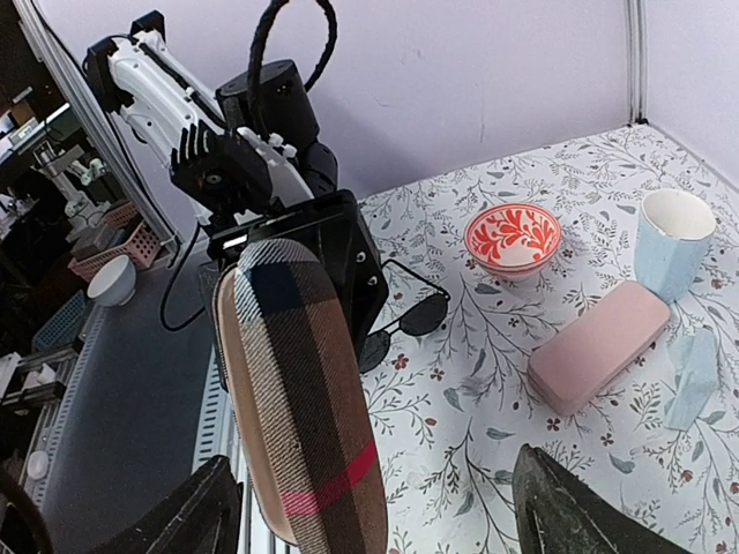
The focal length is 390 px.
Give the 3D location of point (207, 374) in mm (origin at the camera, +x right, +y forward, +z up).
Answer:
(-225, 497, -137)

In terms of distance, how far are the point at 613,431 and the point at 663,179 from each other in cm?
42.5

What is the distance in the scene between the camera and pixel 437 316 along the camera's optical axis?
1.366 feet

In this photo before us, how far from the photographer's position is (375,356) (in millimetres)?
437

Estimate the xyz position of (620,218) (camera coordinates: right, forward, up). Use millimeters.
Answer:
(344, 466, 77)

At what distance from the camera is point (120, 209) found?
913mm

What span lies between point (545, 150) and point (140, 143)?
74.4 centimetres

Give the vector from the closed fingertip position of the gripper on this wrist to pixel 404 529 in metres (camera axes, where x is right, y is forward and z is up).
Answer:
(0.028, 0.203, -0.171)

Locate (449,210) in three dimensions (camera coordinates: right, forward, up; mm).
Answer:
(120, 591, 98)

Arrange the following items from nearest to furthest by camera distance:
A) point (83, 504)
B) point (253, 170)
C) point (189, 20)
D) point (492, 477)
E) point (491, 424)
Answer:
point (253, 170), point (492, 477), point (491, 424), point (83, 504), point (189, 20)

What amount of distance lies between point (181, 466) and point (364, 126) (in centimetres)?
60.8

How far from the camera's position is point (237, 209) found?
7.91 inches

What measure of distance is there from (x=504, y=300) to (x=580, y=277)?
0.10 metres

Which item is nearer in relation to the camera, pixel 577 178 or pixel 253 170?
pixel 253 170

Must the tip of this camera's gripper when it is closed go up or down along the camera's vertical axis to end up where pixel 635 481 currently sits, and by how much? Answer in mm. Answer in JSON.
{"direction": "down", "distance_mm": 126}

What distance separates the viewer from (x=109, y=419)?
49.0cm

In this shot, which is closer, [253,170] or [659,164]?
[253,170]

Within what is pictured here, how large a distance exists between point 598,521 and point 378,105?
68.6 centimetres

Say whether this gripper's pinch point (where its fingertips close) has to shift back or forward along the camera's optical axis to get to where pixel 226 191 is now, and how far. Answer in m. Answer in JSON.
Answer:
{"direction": "forward", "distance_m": 0.090}

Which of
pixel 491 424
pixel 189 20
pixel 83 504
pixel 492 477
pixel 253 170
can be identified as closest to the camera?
pixel 253 170

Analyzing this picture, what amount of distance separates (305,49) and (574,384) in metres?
0.60

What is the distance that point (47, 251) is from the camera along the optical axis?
2.54 metres

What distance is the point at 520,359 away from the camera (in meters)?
0.38

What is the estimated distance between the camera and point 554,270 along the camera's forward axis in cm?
44.6

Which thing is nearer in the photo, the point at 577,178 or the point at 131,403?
the point at 131,403

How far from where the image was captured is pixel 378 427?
0.38 metres

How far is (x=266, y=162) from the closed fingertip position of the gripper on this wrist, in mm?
154
